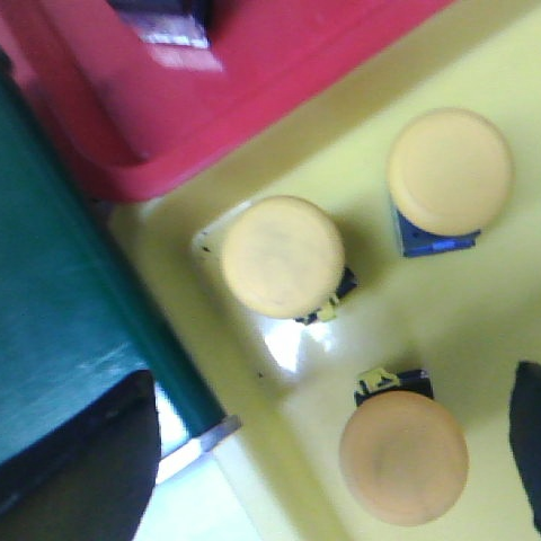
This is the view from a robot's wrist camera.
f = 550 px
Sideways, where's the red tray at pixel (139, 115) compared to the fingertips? 93 millimetres to the left
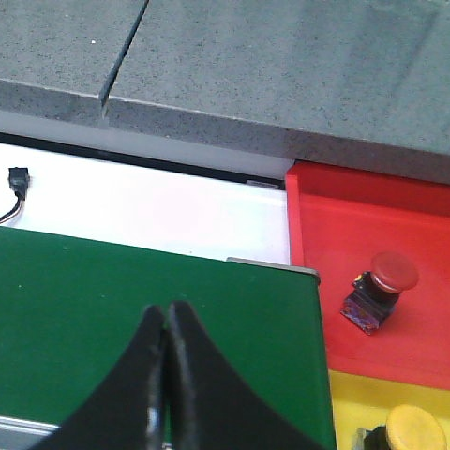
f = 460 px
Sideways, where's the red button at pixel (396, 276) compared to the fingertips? 185 millimetres to the right
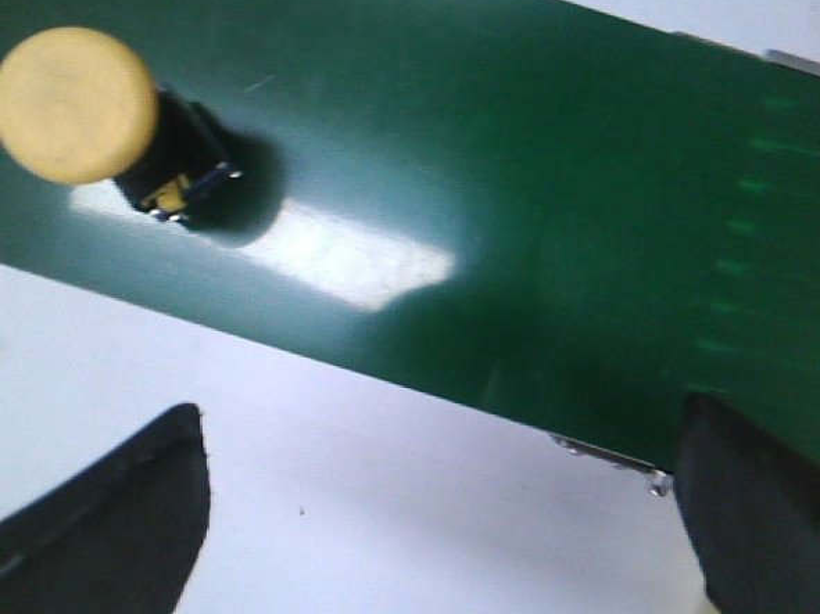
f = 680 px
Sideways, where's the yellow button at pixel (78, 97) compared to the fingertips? 89 millimetres to the left
